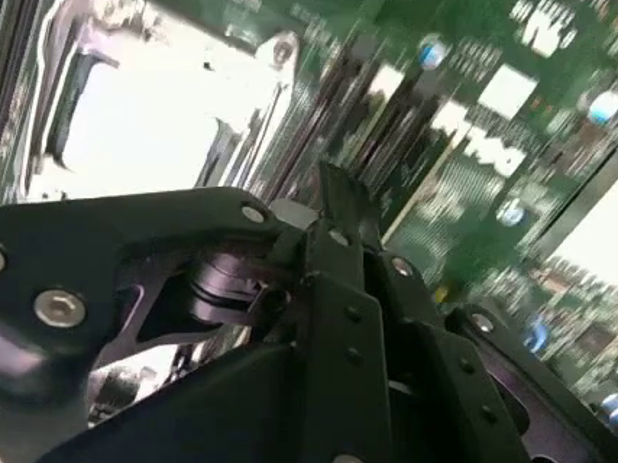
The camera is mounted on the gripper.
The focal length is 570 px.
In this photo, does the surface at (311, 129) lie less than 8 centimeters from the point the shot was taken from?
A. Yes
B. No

B

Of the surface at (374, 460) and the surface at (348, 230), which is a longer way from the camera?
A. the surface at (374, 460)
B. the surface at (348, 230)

B

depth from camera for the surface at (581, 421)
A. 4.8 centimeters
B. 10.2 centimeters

B

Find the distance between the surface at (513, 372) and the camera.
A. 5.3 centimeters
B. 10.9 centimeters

B

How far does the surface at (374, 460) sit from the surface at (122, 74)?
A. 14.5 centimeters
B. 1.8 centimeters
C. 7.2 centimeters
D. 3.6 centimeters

A

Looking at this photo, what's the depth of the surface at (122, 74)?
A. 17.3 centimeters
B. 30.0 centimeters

A

